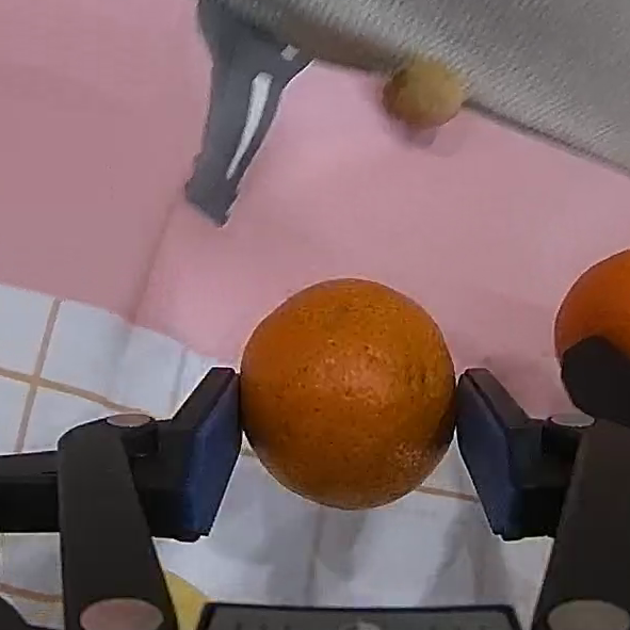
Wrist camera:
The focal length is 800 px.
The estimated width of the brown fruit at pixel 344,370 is 3.7cm.
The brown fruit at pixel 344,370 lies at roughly 13.0cm from the camera.
